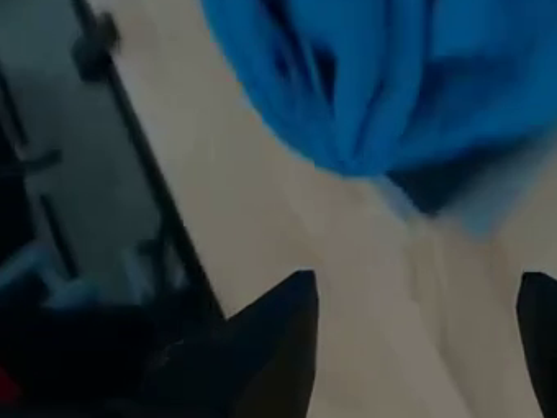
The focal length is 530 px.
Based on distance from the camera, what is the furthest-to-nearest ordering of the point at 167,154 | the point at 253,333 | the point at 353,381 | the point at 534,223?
the point at 167,154
the point at 353,381
the point at 534,223
the point at 253,333

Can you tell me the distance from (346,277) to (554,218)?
4.87 inches

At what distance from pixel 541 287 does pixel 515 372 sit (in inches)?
6.99

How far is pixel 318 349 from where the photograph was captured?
0.328m

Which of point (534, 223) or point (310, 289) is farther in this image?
point (534, 223)

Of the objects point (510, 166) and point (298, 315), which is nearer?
point (298, 315)

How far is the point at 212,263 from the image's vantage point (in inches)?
15.10

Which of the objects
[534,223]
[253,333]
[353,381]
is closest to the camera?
[253,333]

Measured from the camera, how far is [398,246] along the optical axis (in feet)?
0.903

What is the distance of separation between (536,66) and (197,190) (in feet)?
0.873

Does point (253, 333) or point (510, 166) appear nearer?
point (253, 333)

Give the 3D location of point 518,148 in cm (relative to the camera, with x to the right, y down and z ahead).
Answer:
(10.6, -2.7, 22.3)

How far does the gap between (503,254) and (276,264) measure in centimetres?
15.0

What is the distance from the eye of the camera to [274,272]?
1.124 ft

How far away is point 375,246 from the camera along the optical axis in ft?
0.937

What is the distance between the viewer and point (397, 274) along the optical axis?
0.279m

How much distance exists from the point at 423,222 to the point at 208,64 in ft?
0.583

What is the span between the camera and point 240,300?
0.371m

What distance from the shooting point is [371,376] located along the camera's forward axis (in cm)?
30.3

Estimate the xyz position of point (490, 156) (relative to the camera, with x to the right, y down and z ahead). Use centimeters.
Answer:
(9.7, -2.4, 23.2)

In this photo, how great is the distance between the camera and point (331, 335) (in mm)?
318

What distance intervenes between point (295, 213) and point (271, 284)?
5.3cm

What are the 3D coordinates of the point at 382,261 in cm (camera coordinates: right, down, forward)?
(5.6, 2.8, 28.4)
